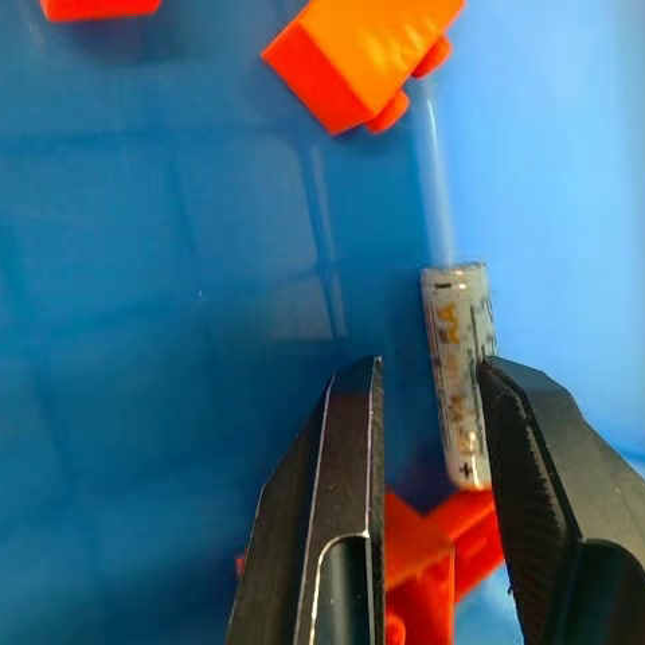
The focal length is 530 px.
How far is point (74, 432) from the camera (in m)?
0.086
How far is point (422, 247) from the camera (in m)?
0.119
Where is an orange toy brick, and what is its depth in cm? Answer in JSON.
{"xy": [347, 54], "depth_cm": 8.8}
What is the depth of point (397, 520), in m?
0.101
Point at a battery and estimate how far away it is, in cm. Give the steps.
Location: (457, 298)
Edge pixels: (453, 266), (480, 487)
Apparent size = sqrt((480 - 453)^2 + (487 - 266)^2) = 223 px
True size: about 4.7 cm
Distance = focal length * true size / apparent size = 530 * 4.7 / 223 = 11.2 cm
